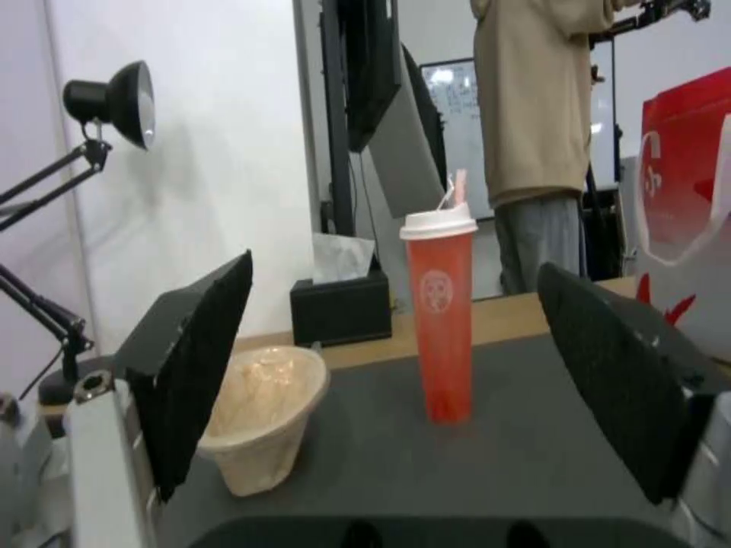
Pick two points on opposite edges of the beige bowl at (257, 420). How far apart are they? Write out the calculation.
True size ~ 17.0 cm
Edges: (228, 488), (290, 347)
Size in pixels = sqrt((290 - 228)**2 + (488 - 347)**2) = 154 px
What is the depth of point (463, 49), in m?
2.927
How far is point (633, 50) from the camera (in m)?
3.020
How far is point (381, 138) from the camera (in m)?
1.978
